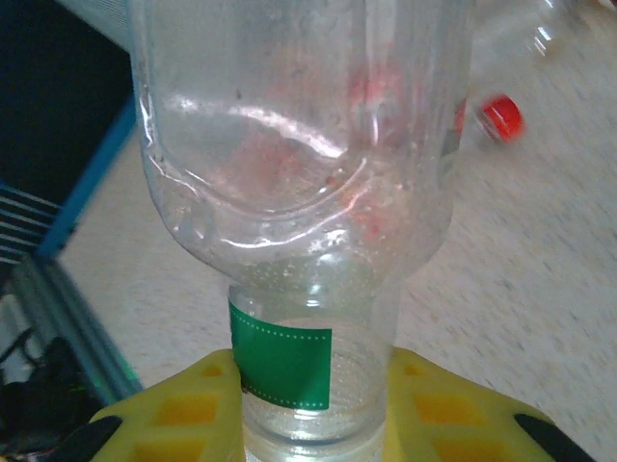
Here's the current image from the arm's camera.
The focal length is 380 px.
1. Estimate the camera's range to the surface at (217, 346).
~346 mm
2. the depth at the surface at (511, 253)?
~249 mm
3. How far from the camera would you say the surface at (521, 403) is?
~66 mm
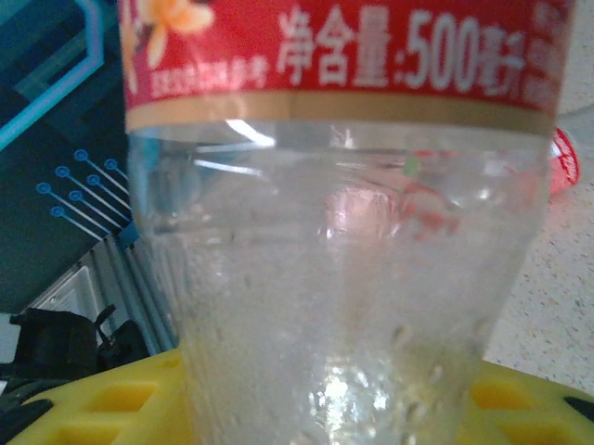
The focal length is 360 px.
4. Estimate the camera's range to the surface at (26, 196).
~531 mm
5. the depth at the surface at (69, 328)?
~319 mm
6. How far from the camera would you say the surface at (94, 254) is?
~609 mm
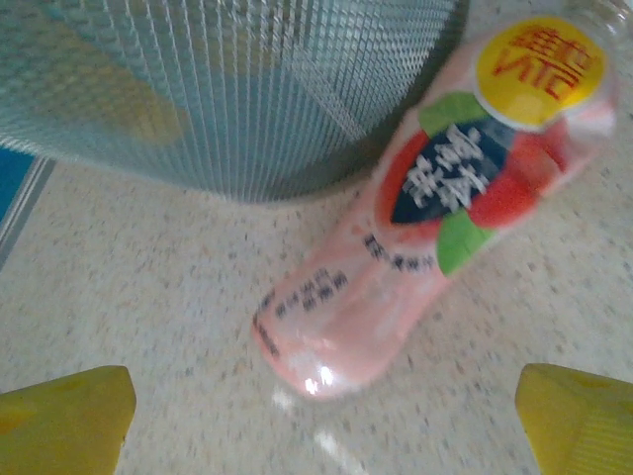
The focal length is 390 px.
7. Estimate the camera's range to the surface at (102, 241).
~285 mm
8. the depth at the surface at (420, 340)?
~194 mm
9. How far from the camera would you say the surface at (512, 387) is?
~177 mm
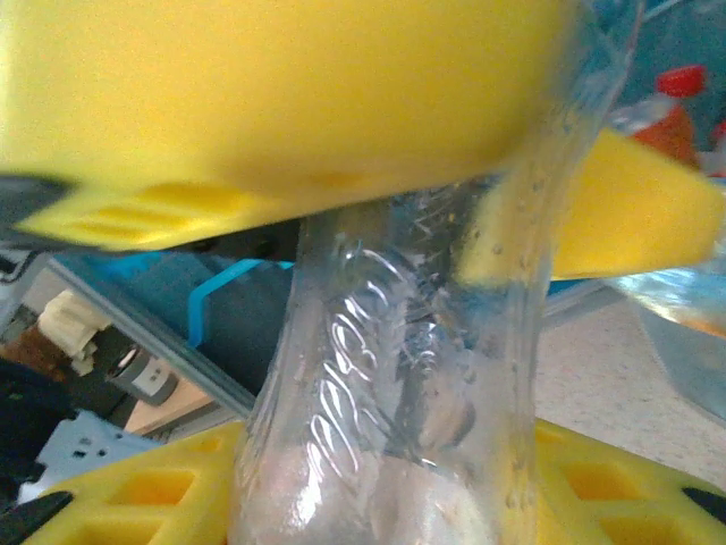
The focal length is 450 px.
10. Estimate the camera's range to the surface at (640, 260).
~99 mm
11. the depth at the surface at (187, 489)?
~67 mm
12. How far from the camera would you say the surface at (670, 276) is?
~226 mm
